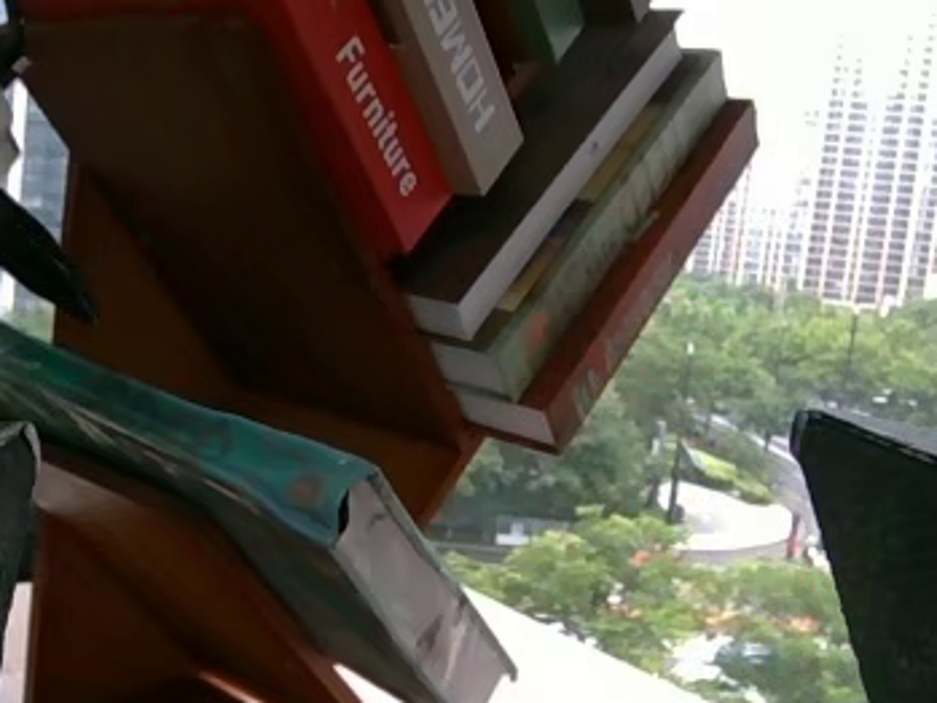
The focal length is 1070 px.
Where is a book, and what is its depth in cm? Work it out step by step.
Location: (581, 105)
Opposite edges: (418, 322), (644, 19)
Size in pixels = √((644 - 418)² + (322 - 19)²) = 378 px
Actual size ≈ 16.3 cm
Depth = focal length · actual size / size in pixels = 1070 · 16.3 / 378 = 46.1 cm
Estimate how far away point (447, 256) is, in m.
0.418
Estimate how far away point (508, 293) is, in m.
0.420
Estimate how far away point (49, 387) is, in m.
0.363
